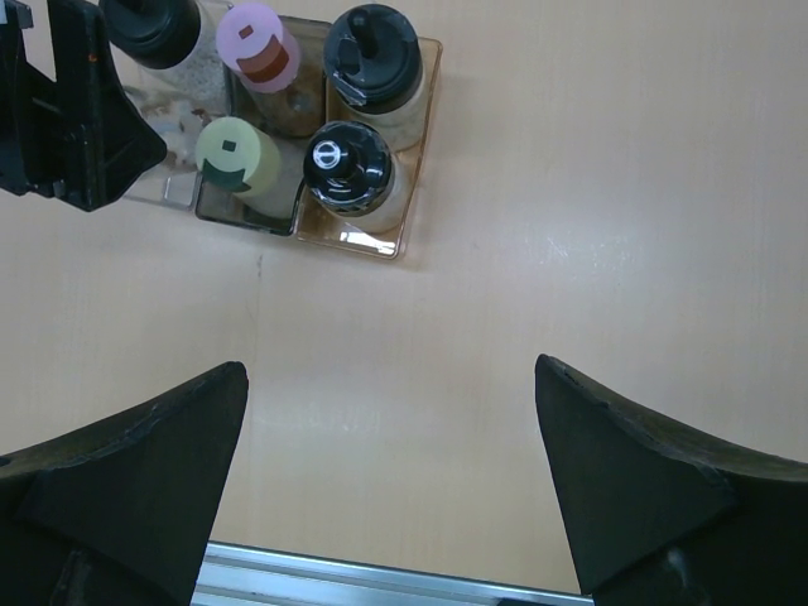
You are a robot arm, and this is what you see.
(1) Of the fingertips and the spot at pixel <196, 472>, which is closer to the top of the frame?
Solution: The fingertips are nearer the top of the frame than the spot at pixel <196, 472>.
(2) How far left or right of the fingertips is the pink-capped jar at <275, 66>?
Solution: It comes to 3.1 inches to the left.
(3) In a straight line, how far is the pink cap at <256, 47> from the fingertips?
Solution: About 10.5 inches straight-line.
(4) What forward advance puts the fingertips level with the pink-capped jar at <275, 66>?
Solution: Close to 9.8 inches.
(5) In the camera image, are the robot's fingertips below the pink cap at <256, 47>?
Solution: Yes.
